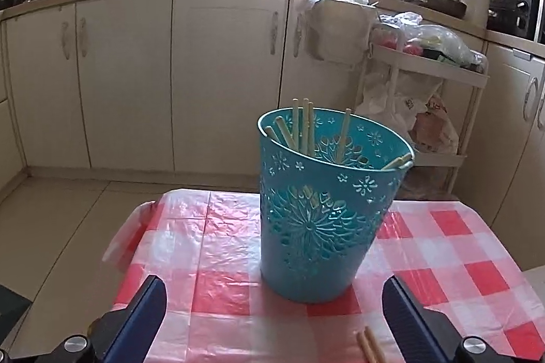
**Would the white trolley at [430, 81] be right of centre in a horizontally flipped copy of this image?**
No.

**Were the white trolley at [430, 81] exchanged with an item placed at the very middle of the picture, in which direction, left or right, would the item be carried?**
Right.

